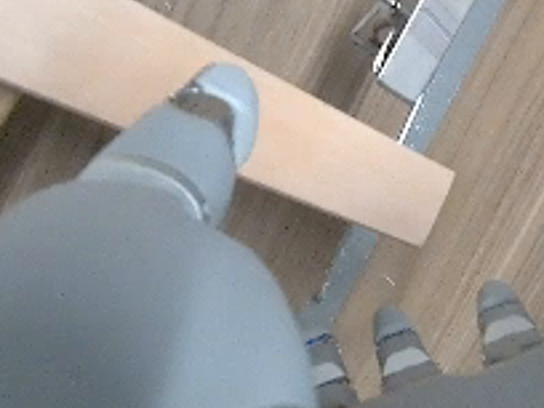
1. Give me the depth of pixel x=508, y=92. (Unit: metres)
The depth is 0.292 metres.
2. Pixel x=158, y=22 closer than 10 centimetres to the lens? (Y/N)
N.
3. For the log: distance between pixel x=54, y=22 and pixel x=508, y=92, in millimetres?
Straight line: 227 millimetres.
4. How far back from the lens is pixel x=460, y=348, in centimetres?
Maybe 33.3 centimetres.
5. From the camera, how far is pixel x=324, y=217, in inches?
Around 10.8 inches.
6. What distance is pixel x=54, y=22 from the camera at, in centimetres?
Roughly 14.1 centimetres from the viewpoint.
